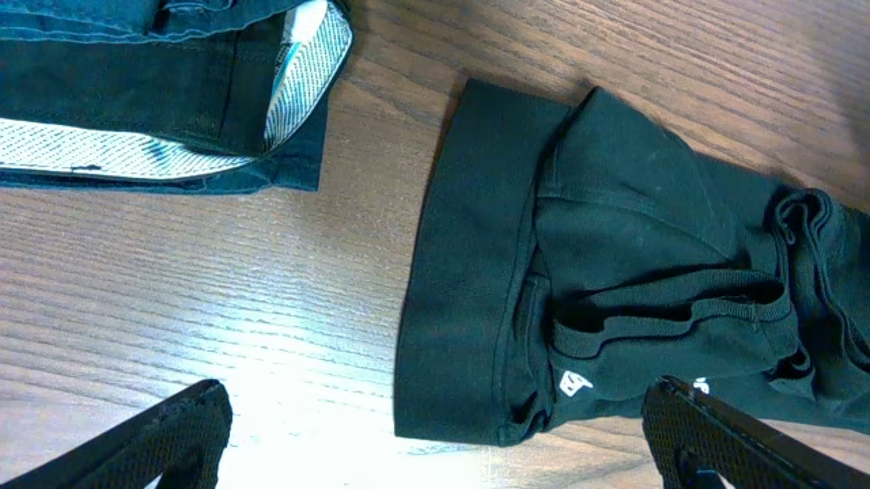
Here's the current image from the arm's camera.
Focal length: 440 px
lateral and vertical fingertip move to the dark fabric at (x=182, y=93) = 3.8 inches left; 2.0 inches up
